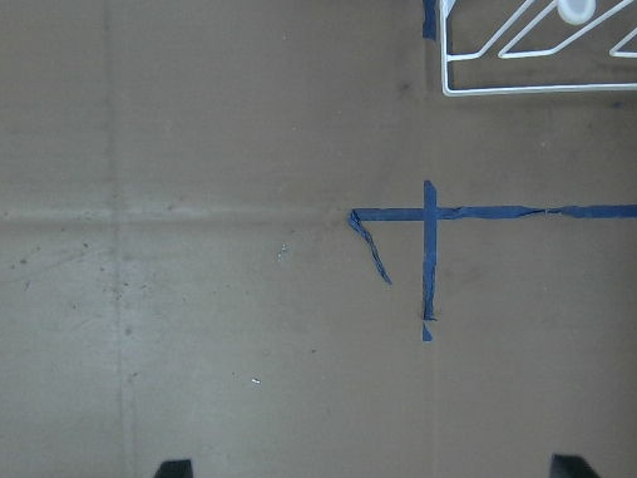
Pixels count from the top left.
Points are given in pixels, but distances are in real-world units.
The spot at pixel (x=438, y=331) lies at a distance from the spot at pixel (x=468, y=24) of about 24.1 cm.
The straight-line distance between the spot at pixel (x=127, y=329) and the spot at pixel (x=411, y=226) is 24.6 cm.
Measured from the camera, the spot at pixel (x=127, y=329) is 47.6 cm away.
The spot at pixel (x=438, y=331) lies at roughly 46.7 cm from the camera.
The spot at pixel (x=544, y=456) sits 46.7 cm from the camera.
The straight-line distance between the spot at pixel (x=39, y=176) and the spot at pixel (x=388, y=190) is 28.0 cm.
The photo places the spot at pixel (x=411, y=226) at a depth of 46.4 cm.
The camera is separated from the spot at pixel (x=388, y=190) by 46.4 cm.
